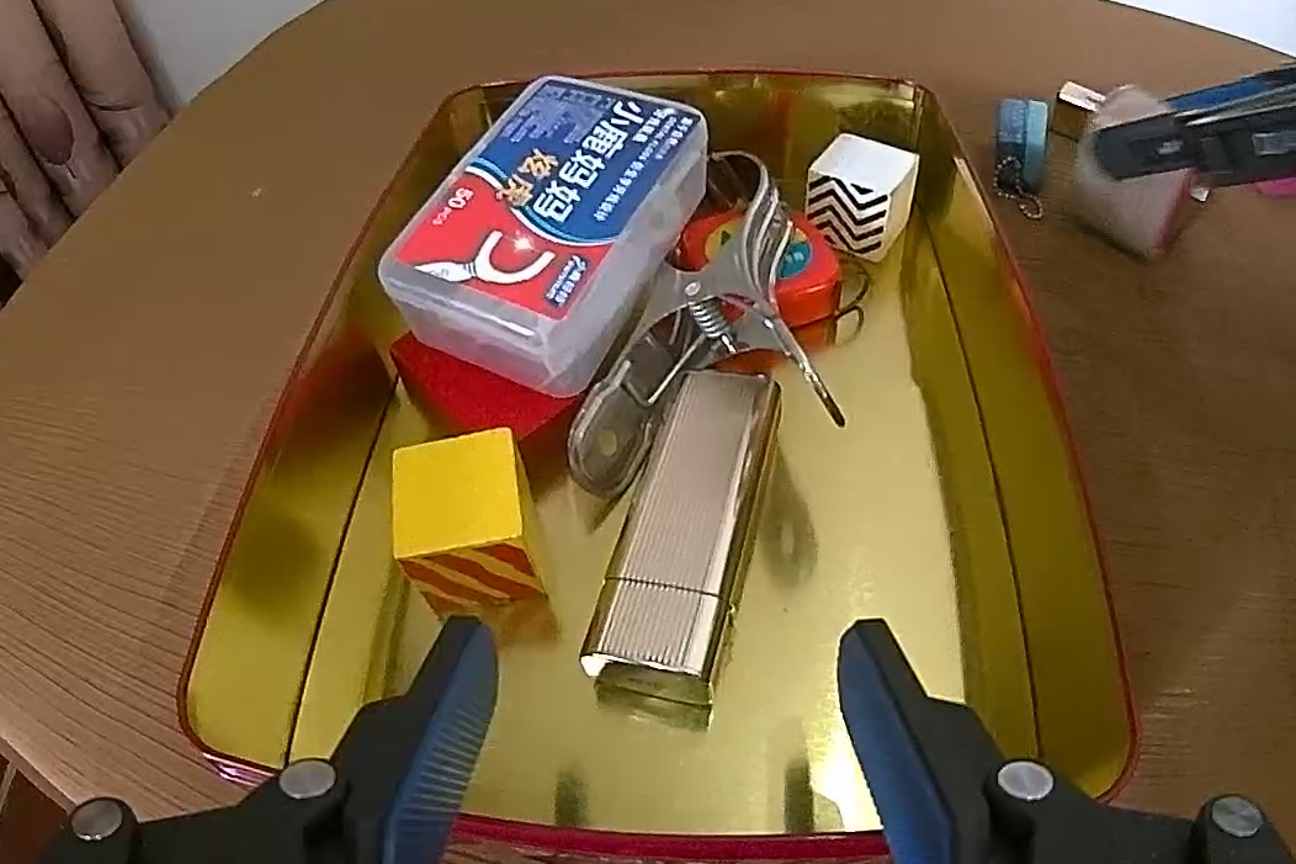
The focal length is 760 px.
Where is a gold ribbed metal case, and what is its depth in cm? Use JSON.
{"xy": [667, 602], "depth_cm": 16.2}
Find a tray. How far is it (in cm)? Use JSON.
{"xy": [940, 519], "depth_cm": 19.8}
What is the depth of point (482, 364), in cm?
20.6
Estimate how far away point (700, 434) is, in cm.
18.8
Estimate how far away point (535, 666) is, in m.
0.184
